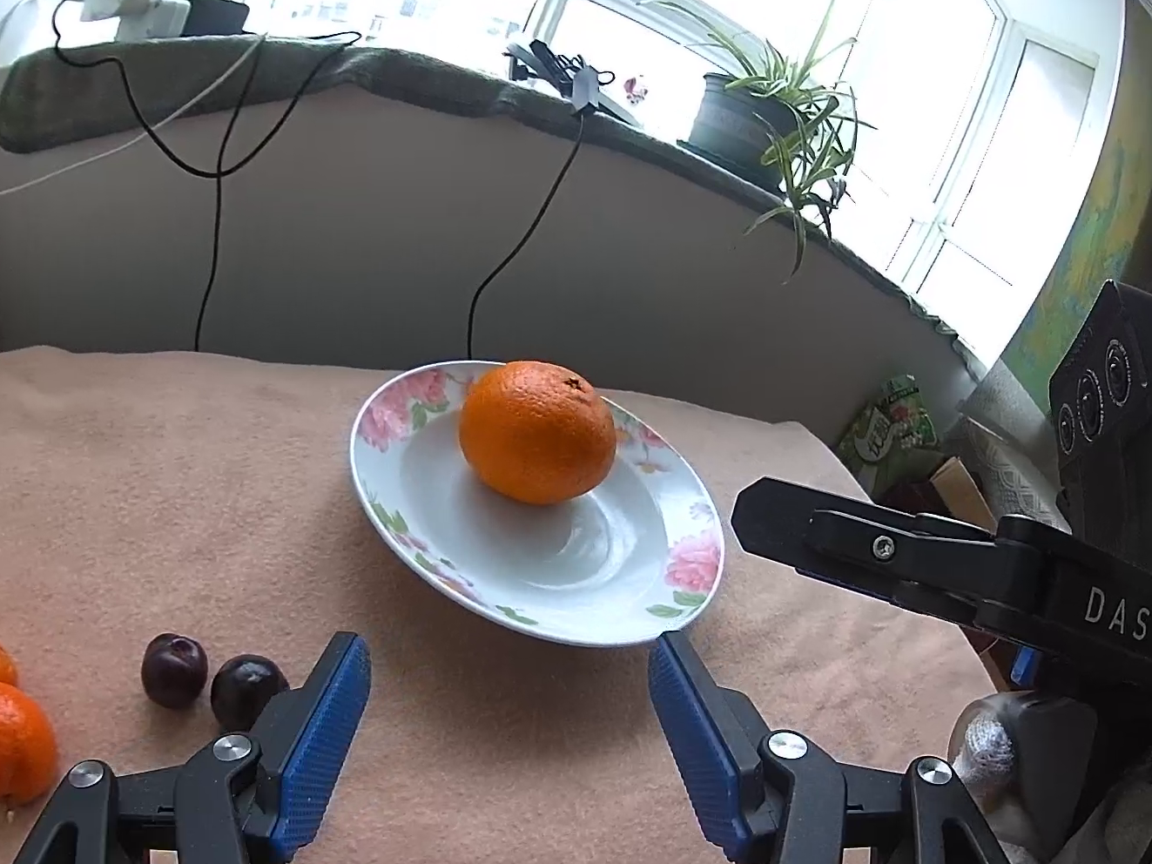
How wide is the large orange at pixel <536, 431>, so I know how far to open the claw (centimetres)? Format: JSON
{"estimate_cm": 7.4}
